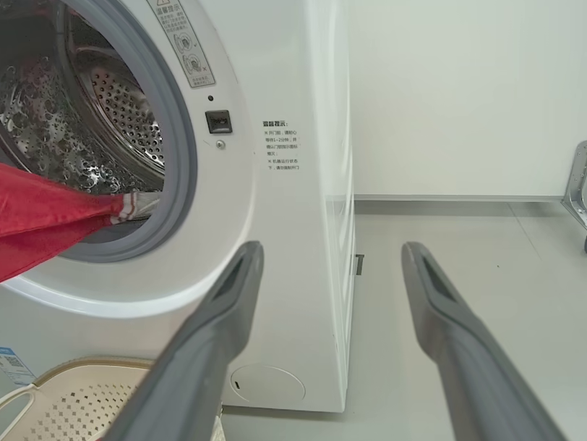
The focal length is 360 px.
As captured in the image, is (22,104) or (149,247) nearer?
(149,247)

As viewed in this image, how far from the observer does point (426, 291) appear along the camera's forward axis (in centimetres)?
8.3

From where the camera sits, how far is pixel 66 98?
0.665 metres

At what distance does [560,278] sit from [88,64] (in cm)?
104.3

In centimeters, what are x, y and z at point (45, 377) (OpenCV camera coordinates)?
(-33.3, 21.1, 48.9)

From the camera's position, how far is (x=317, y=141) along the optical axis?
29.7cm

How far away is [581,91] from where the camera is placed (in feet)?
2.365

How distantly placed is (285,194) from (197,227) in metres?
0.118

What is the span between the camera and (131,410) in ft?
0.189

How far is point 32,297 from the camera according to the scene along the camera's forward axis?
1.563 feet

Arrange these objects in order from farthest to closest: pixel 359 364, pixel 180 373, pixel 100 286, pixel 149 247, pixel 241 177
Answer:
pixel 359 364 > pixel 100 286 > pixel 149 247 > pixel 241 177 > pixel 180 373

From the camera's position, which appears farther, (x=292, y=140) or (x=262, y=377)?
(x=262, y=377)

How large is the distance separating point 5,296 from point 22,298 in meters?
0.027

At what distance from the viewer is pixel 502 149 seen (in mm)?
839

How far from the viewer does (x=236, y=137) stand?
323mm

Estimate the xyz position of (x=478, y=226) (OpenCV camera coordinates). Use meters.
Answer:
(0.506, 0.016, 0.936)

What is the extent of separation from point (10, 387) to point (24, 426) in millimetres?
266

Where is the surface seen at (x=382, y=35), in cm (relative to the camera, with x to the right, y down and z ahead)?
(19.4, -40.2, 75.7)

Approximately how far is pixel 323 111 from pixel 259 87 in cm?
5.6

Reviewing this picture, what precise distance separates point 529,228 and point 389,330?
0.533 m

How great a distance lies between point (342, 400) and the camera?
491mm

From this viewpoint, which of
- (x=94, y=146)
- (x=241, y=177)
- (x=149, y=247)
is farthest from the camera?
(x=94, y=146)

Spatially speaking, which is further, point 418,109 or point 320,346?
point 418,109
